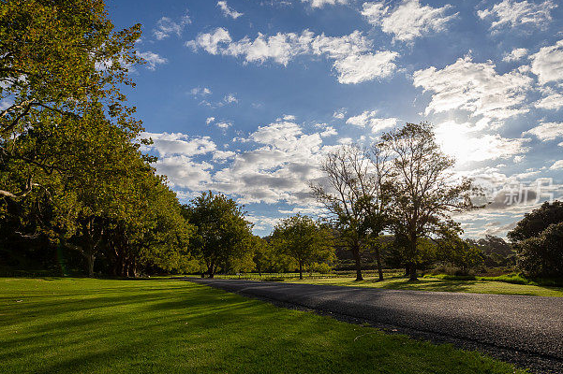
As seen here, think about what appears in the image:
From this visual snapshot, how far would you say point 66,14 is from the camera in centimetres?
1373

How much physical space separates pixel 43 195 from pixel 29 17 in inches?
526

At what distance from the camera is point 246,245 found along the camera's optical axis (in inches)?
2156

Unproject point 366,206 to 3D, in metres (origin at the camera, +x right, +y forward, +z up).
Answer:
(9.23, 31.42, -2.11)

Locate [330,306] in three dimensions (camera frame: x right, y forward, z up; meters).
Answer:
(1.68, 9.92, -4.02)

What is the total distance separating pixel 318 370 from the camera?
4.04m

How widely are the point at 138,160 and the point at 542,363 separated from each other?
57.8 feet

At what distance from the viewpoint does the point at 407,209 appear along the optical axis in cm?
2789

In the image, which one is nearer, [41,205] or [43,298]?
[43,298]

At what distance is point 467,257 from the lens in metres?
24.7

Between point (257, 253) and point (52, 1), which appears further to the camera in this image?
point (257, 253)

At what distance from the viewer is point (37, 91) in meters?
12.7

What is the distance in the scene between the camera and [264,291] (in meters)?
16.6

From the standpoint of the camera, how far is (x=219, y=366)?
4360 millimetres

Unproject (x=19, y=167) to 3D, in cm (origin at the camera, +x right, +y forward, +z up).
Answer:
(-1437, 1783, 101)

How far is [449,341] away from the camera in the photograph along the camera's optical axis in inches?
206

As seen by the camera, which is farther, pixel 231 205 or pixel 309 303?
pixel 231 205

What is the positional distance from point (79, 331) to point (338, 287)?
15501 mm

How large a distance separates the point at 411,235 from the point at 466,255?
4761 millimetres

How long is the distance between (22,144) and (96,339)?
15324 millimetres

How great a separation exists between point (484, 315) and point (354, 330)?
3546 mm

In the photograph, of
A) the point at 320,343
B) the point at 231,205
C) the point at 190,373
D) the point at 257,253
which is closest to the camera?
the point at 190,373

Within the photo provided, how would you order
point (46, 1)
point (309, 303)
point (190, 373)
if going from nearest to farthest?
point (190, 373), point (309, 303), point (46, 1)
